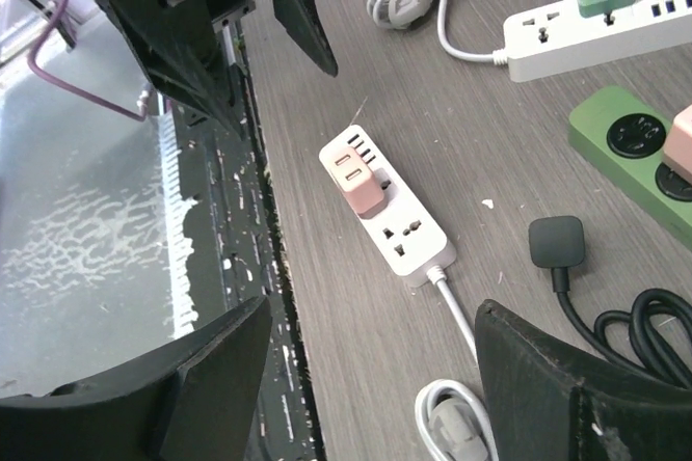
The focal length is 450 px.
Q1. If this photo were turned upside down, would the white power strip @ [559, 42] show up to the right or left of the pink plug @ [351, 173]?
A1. Left

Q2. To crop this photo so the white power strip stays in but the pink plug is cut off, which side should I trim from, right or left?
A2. Left

